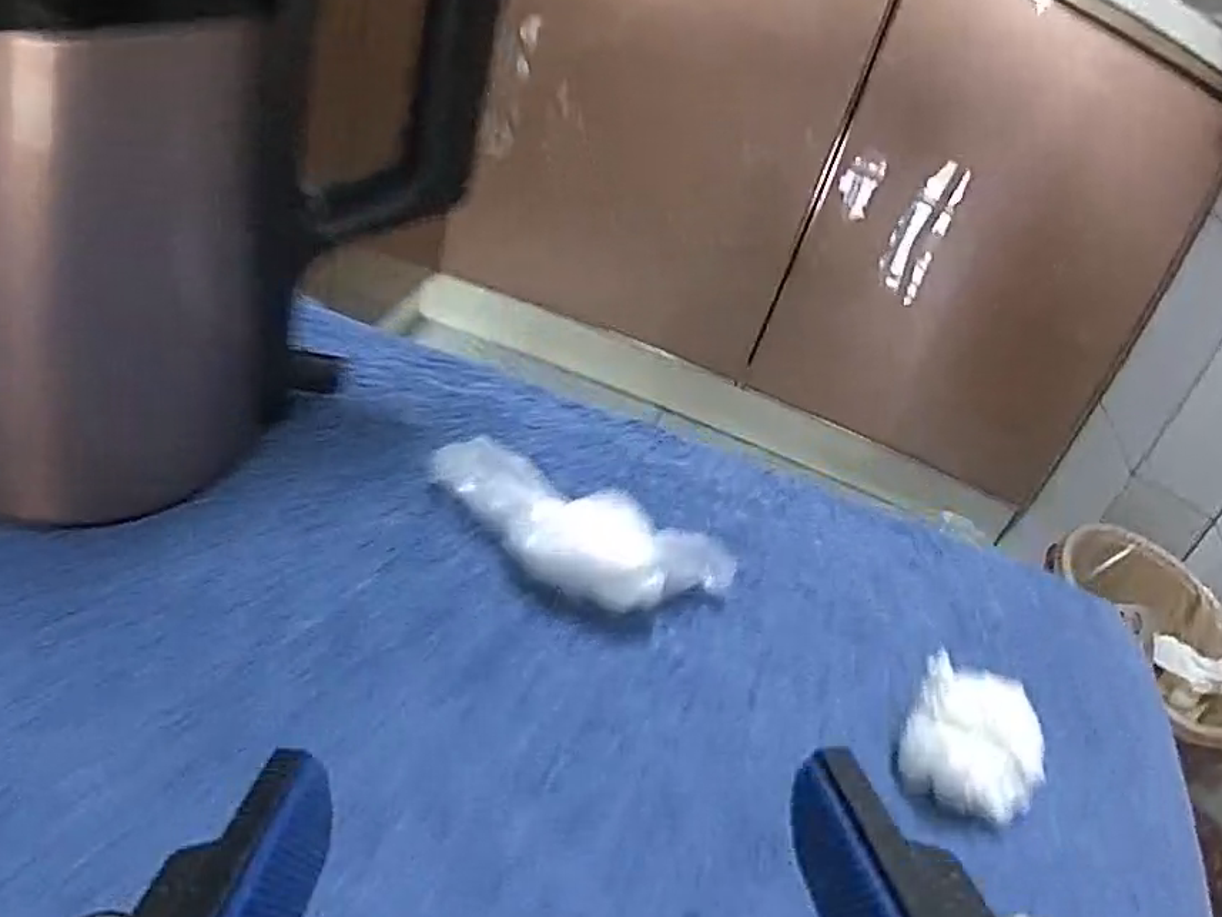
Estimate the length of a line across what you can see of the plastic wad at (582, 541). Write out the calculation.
Real span: about 11.0 cm
Opposite edges: (430, 479), (716, 596)
Span in pixels = sqrt((716 - 430)^2 + (596 - 479)^2) = 309 px
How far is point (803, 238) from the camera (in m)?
1.008
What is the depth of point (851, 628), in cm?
31.8
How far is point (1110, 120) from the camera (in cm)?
78.0
